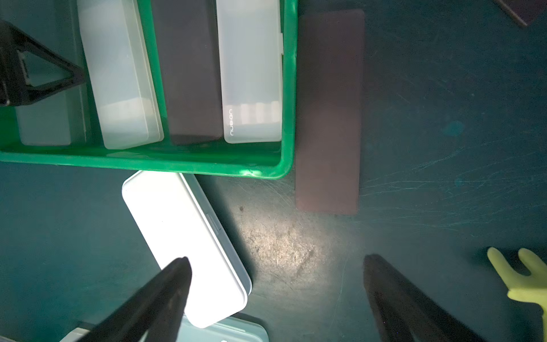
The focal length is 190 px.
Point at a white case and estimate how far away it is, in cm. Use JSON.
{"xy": [164, 197], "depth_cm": 23.7}
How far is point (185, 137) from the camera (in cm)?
22.3
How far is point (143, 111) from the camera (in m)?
0.231
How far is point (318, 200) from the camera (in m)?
0.208
